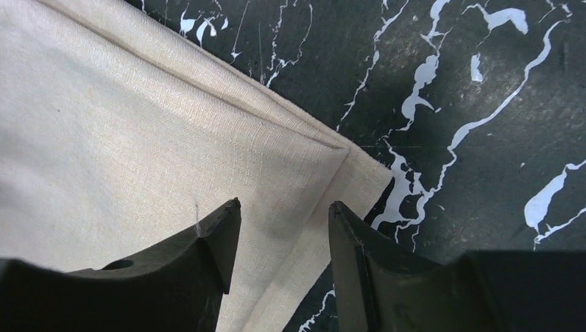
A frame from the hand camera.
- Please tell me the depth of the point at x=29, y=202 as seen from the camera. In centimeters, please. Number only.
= 26.3
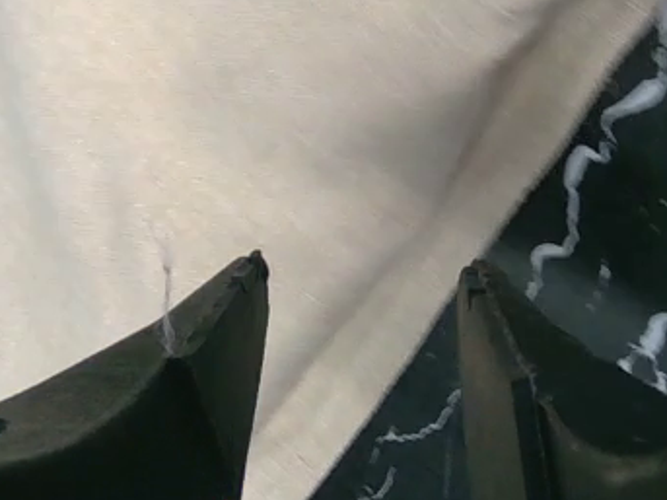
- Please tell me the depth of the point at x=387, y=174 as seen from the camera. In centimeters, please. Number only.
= 19.8
